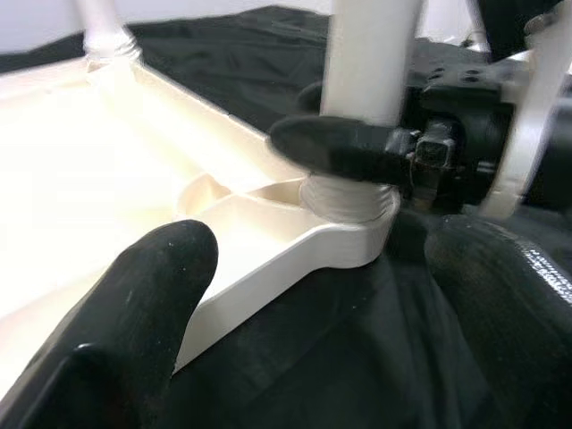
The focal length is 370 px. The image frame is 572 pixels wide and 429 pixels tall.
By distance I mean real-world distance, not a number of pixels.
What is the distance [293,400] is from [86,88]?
0.34 metres

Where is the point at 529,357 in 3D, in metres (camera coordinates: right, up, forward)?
(0.042, -0.025, 0.062)

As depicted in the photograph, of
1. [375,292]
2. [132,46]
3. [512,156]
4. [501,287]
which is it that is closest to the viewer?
[501,287]

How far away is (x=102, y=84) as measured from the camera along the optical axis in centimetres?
34.0

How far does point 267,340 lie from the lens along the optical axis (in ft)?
0.57

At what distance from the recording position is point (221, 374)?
0.535 feet

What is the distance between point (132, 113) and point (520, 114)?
290 mm

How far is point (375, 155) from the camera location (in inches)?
5.67

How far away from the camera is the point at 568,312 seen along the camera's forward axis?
5.8cm

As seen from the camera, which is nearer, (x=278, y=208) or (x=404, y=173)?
(x=404, y=173)

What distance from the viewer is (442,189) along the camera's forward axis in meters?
0.14

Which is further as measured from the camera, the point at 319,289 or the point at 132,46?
the point at 132,46

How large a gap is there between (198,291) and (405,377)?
4.74 inches

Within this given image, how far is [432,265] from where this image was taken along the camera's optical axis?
94mm

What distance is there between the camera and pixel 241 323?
0.18 meters

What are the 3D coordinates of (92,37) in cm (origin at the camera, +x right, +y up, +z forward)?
(-19.8, 17.7, 35.8)

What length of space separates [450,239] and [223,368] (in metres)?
0.12

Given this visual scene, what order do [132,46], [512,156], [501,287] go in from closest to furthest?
[501,287] → [512,156] → [132,46]

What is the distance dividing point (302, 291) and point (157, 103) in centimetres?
22.5

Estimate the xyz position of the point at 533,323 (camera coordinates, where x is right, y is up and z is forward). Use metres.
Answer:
(0.042, -0.019, 0.061)

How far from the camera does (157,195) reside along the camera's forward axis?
0.24 meters

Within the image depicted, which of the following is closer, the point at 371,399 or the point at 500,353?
the point at 500,353
